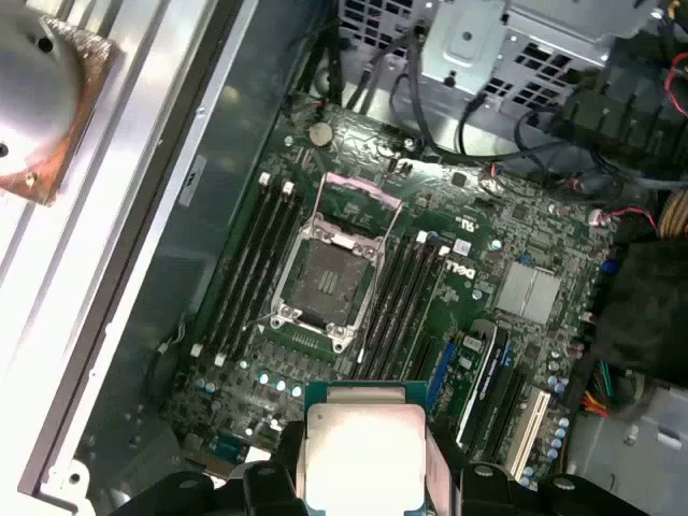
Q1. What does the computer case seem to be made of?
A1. It seems to be made of metal.

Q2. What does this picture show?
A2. A gripper holds a processor chip above an open computer case, with a green Dell motherboard and an open CPU socket inside.

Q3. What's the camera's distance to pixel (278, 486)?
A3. 10.0 cm

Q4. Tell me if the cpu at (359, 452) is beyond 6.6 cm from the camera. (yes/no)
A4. yes

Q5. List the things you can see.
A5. A motherboard, a CPU socket, memory slots, cables, a coin-like battery, a metal case and a chip held in a gripper.

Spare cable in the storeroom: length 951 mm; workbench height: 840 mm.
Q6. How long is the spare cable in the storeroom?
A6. 951 mm

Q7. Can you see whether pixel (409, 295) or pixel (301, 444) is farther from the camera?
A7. pixel (409, 295)

